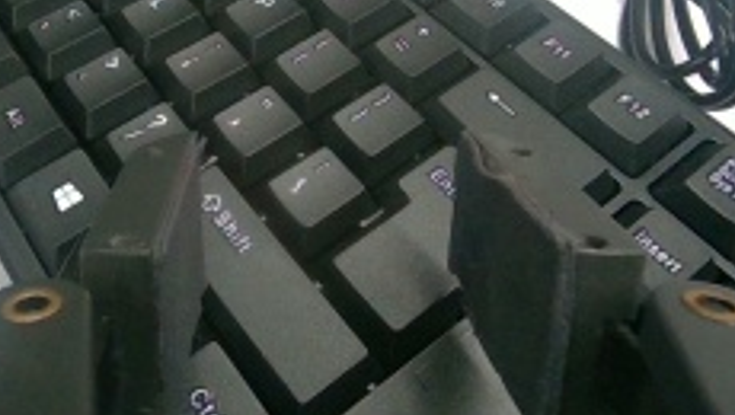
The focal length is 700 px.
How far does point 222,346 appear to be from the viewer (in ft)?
0.39

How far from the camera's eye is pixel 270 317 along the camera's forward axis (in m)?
0.12

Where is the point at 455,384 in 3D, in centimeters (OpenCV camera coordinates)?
(1.3, 2.8, 11.7)

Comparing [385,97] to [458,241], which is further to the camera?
[385,97]

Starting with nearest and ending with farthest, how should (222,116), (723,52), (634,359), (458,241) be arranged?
(634,359)
(458,241)
(222,116)
(723,52)

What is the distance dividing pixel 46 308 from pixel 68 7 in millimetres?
103

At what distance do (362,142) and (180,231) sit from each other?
5.9 cm

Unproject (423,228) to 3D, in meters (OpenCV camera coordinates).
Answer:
(0.009, 0.003, 0.126)

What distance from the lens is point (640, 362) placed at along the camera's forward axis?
72 millimetres

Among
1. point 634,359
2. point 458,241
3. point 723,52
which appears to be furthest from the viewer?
point 723,52

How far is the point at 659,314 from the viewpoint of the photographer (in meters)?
0.07

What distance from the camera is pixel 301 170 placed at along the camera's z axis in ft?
0.42

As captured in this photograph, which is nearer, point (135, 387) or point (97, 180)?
point (135, 387)

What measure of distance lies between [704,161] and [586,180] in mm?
23

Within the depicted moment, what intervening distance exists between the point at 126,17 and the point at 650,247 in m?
0.11

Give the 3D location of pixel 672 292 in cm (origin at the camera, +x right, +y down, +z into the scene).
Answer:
(2.9, 0.8, 7.2)

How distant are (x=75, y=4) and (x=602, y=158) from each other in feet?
0.38

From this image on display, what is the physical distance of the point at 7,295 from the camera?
0.07 meters

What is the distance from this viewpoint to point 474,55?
0.491 feet

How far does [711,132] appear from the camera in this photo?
0.469ft

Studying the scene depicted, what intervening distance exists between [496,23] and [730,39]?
0.163ft

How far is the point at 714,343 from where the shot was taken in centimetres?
6.6

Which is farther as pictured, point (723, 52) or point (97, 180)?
point (723, 52)
